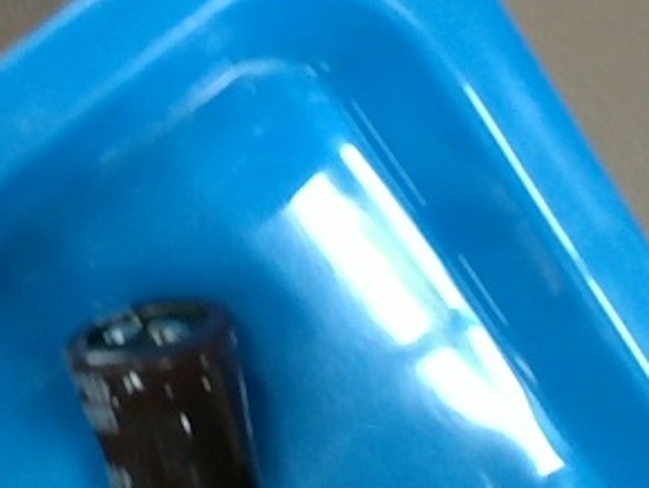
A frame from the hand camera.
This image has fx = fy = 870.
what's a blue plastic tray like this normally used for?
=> it's normally used to hold or carry small items so they stay together.
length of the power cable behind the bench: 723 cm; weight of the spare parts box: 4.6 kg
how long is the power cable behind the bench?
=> 723 cm
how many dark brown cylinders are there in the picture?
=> just one
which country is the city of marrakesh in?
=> morocco
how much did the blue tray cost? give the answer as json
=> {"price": null, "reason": "can't tell the price from a photo"}
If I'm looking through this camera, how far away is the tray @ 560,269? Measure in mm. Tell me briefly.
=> Its depth is about 145 mm.
